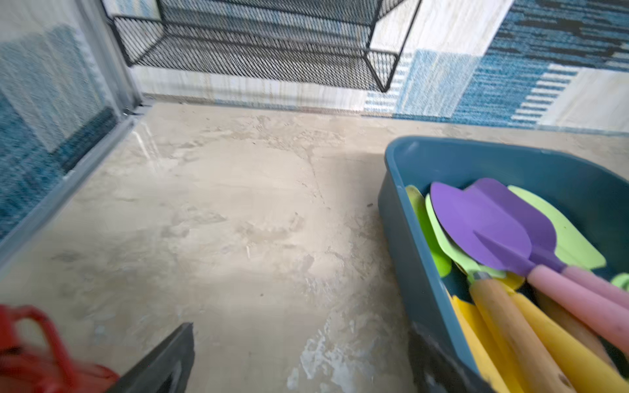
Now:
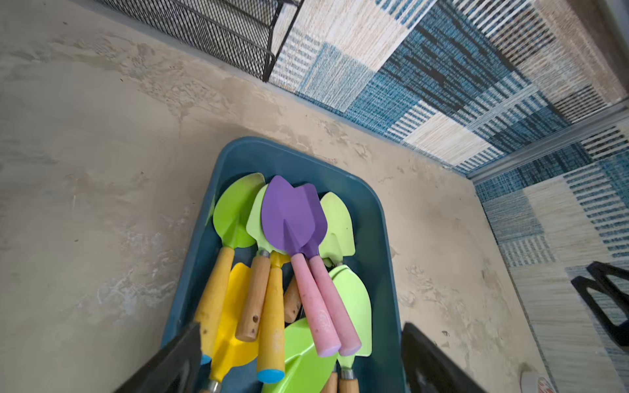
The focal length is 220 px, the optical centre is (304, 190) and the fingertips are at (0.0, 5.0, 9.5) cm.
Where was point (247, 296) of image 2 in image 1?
[510, 344]
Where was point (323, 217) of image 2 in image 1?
[536, 213]
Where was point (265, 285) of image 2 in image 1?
[525, 321]
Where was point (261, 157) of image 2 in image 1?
[418, 160]
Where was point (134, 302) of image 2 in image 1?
[345, 372]
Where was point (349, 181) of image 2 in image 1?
[543, 158]
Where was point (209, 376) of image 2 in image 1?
out of view
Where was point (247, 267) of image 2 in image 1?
[466, 302]
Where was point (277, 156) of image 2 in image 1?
[436, 153]
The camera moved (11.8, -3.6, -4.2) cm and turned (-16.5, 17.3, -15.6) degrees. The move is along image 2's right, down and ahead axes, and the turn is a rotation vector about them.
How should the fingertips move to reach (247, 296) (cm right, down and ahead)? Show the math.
In image 1: (510, 344)
Lens distortion: small
Without the rotation = (510, 344) rotated by (16.5, -17.3, 15.6) degrees = (367, 275)
Disparity in x = 367 - 247 = 120 px
Pixels from centre = 367 - 304 = 63 px
Depth = (focal length · move right - pixels from centre · move ahead) / disparity = (220 · 11.8 - 63 · (-4.2)) / 120 = (2596 - (-264.6)) / 120 = 2860.6 / 120 = 23.8 cm
Right of the camera ≈ -6.2 cm
Down from the camera ≈ 10.7 cm
Offset = (right, down, depth) - fingertips = (-6.2, 10.7, 23.8) - (0.0, 5.0, 9.5) = (-6.2, 5.7, 14.3) cm
Would the fingertips close on that exact spot? no
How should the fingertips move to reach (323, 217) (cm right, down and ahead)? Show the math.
In image 1: (536, 213)
Lens distortion: small
Without the rotation = (536, 213) rotated by (16.5, -17.3, 15.6) degrees = (421, 192)
Disparity in x = 421 - 323 = 98 px
Pixels from centre = 421 - 304 = 117 px
Depth = (focal length · move right - pixels from centre · move ahead) / disparity = (220 · 11.8 - 117 · (-4.2)) / 98 = (2596 - (-491.4)) / 98 = 3087.4 / 98 = 31.5 cm
Right of the camera ≈ 2.7 cm
Down from the camera ≈ 3.6 cm
Offset = (right, down, depth) - fingertips = (2.7, 3.6, 31.5) - (0.0, 5.0, 9.5) = (2.7, -1.4, 22.0) cm
Would the fingertips close on that exact spot? no
